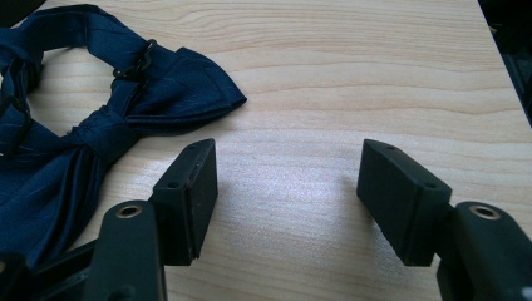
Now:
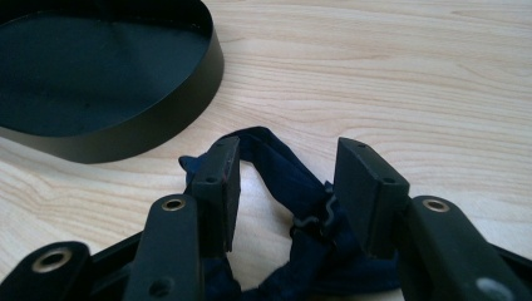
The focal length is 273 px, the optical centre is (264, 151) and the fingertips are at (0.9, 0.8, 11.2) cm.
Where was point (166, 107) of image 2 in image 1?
out of view
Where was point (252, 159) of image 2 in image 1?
[83, 43]
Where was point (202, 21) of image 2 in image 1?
out of view
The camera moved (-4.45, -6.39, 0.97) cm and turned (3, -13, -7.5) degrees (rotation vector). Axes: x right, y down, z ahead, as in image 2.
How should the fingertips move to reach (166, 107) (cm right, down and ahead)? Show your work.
In image 1: out of view, so can't triangulate
Depth by eye ≈ 15.7 cm
Right of the camera = (x - centre x) * depth / focal length = (166 - 264) * 15.7 / 273 = -5.6 cm
Down from the camera = (y - centre y) * depth / focal length = (107 - 151) * 15.7 / 273 = -2.5 cm
Offset = (right, down, depth) - fingertips = (-5.6, -2.5, 15.7) - (0.9, 0.8, 11.2) = (-6.5, -3.3, 4.5) cm
Would closing now pinch that exact spot? no
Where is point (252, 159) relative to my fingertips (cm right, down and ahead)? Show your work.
In image 1: (83, 43)
Lens distortion: small
Without the rotation = (83, 43) rotated by (-3, 13, 7.5) degrees = (176, 53)
Shift in y = 53 - 159 = -106 px
Pixels from centre = 53 - 151 = -98 px
Depth = (focal length * move down - pixels from centre * move ahead) / shift = (273 * (-6.39) - (-98) * 0.97) / (-106) = (-1744.47 - (-95.06)) / (-106) = -1649.41 / (-106) = 15.6 cm
Right of the camera = (x - centre x) * depth / focal length = (252 - 264) * 15.6 / 273 = -0.7 cm
Down from the camera = (y - centre y) * depth / focal length = (159 - 151) * 15.6 / 273 = 0.5 cm
Offset = (right, down, depth) - fingertips = (-0.7, 0.5, 15.6) - (0.9, 0.8, 11.2) = (-1.6, -0.3, 4.4) cm
Would closing now pinch that exact spot? no
